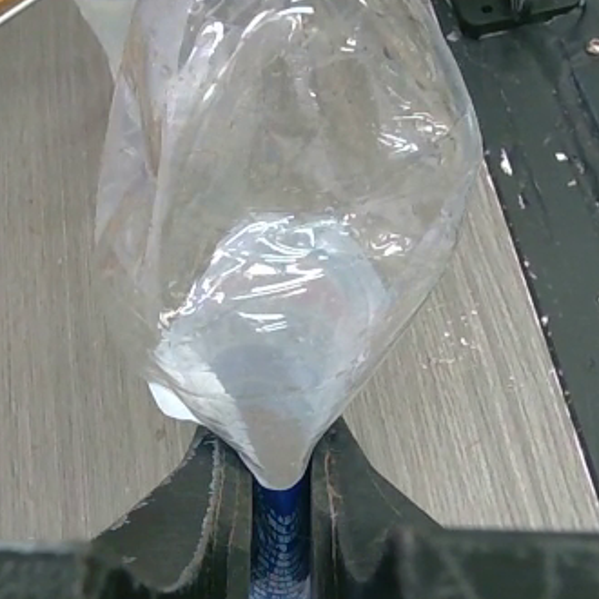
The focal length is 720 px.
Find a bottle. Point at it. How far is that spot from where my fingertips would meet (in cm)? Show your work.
Where the fingertips would meet: at (279, 427), depth: about 14.9 cm
Bottle: at (291, 162), depth: about 9.9 cm
Forward = object depth - fingertip depth = 9.9 - 14.9 = -5.0 cm
Right of the fingertips: about 0.3 cm
Down from the fingertips: about -4.3 cm
Total distance = sqrt(forward^2 + right^2 + down^2) = sqrt((-5.0)^2 + 0.3^2 + (-4.3)^2) = 6.6 cm
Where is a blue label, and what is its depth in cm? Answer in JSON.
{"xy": [280, 552], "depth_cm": 12.2}
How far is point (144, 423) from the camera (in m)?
0.339
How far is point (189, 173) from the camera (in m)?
0.098
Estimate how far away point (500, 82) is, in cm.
39.3
